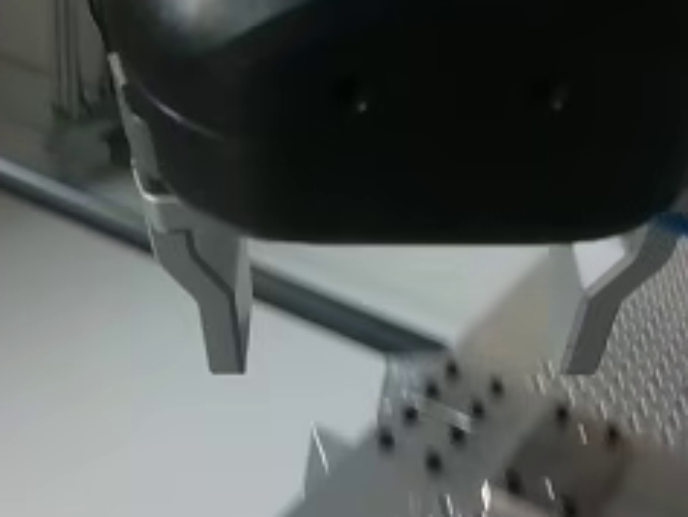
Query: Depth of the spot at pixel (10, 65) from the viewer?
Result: 2.66m
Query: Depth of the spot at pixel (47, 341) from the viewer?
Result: 1.70m
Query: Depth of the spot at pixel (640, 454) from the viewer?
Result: 0.50m
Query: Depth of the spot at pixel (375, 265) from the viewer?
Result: 1.97m
